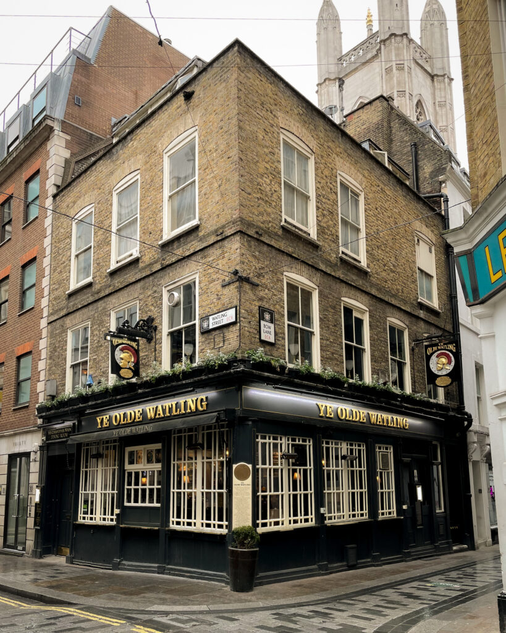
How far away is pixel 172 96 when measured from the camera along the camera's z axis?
14414 mm

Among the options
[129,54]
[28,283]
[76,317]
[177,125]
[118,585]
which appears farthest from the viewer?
[129,54]

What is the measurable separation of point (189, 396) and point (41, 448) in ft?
23.1

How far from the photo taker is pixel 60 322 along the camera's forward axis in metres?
17.6

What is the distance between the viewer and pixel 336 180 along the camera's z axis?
15555mm

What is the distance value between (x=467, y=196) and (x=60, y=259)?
48.3 feet

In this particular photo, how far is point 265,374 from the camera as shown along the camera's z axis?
11375mm

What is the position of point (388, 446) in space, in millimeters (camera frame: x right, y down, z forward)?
(3474, 3339, 15609)

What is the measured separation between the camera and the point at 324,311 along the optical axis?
14.1 m

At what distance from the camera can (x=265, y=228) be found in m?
12.7

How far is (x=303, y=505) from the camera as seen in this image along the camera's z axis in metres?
12.4

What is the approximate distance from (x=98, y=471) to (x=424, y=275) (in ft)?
37.5

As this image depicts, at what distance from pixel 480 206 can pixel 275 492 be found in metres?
6.77

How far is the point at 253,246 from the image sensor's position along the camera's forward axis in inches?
485

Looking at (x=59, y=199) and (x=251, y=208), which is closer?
(x=251, y=208)

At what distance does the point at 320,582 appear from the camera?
11.5 m

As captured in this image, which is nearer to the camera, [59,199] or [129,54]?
[59,199]

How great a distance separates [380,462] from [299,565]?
4.23 m

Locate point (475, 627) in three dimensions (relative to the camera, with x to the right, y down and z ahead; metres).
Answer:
(2.87, 4.01, 7.84)

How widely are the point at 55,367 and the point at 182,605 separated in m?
9.70

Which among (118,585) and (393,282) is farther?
(393,282)

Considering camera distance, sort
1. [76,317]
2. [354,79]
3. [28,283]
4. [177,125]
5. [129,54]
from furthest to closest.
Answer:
[354,79]
[129,54]
[28,283]
[76,317]
[177,125]

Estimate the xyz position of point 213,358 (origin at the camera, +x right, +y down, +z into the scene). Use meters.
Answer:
(-0.75, 0.80, 11.56)
